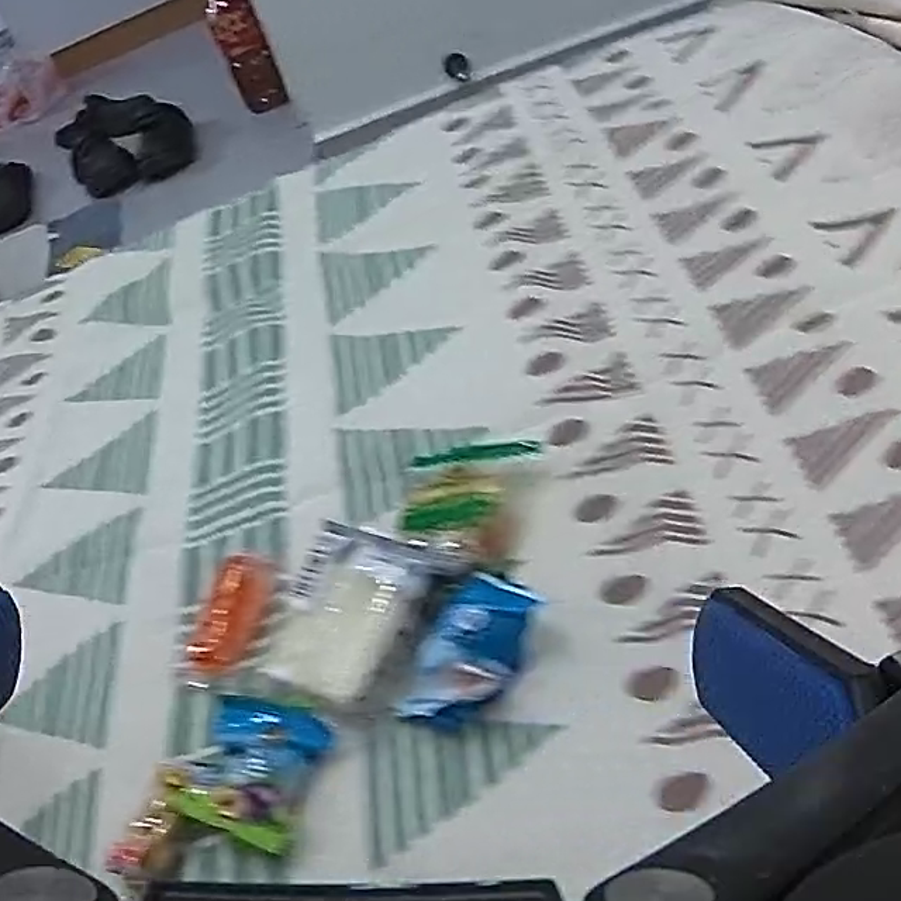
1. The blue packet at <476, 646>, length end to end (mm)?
Looks like 57 mm.
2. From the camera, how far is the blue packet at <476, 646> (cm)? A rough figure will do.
It's roughly 35 cm from the lens.
